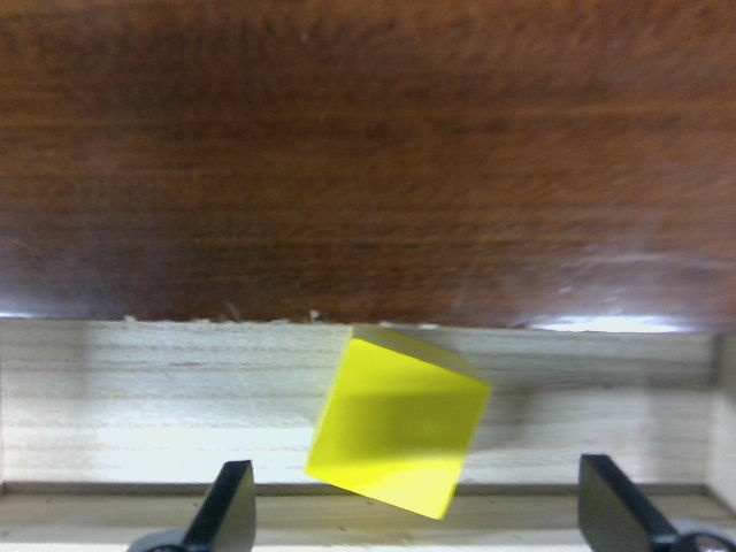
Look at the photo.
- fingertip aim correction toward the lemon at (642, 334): lemon not visible
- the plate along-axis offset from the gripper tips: not in view
